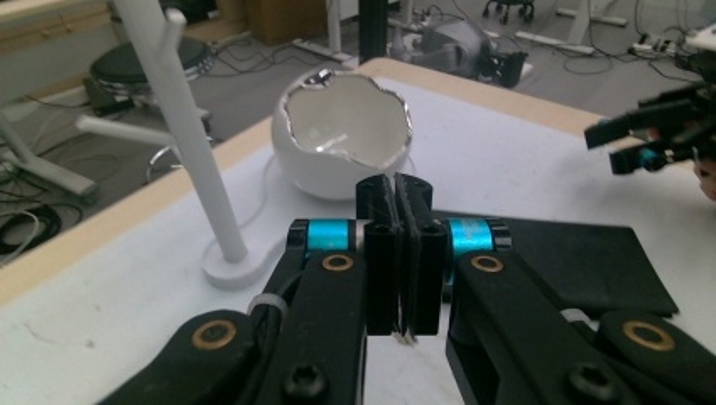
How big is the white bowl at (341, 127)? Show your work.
True size ~ 12.9 cm
Edge pixels: (272, 134), (411, 134)
Apparent size = 411 - 272 = 139 px
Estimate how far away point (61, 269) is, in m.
0.343
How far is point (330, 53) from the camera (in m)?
2.262
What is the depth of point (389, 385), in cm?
25.0
